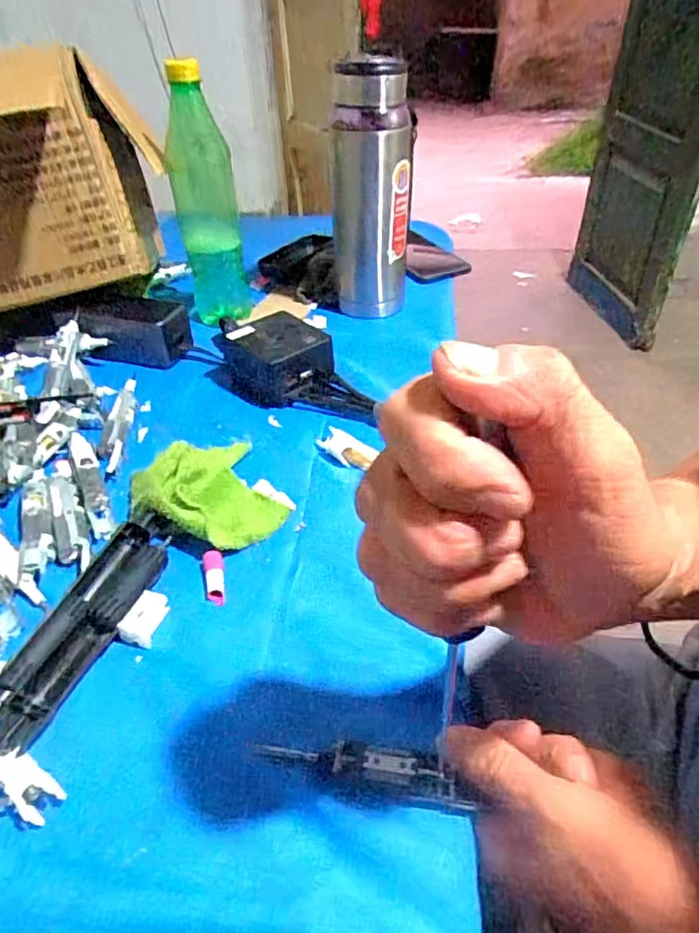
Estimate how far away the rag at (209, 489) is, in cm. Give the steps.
Edges: (130, 508), (290, 508)
Physical size ~ 11.6 cm
Size in pixels = 290 - 130 = 160 px
Focal length ~ 580 px
Depth = focal length * physical size / size in pixels = 580 * 11.6 / 160 = 42.0 cm
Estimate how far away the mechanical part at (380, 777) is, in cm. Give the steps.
Edges: (256, 751), (469, 791)
Physical size ~ 10.4 cm
Size in pixels = sqrt((469 - 256)**2 + (791 - 751)**2) = 217 px
Depth = focal length * physical size / size in pixels = 580 * 10.4 / 217 = 27.8 cm
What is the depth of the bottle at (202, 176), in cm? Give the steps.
Edges: (177, 57), (229, 319)
Physical size ~ 27.2 cm
Size in pixels = sqrt((229 - 177)**2 + (319 - 57)**2) = 267 px
Depth = focal length * physical size / size in pixels = 580 * 27.2 / 267 = 59.1 cm
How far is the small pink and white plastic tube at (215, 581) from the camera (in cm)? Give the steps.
Edges: (214, 550), (215, 605)
Physical size ~ 3.5 cm
Size in pixels = sqrt((215 - 214)**2 + (605 - 550)**2) = 55 px
Depth = focal length * physical size / size in pixels = 580 * 3.5 / 55 = 36.9 cm
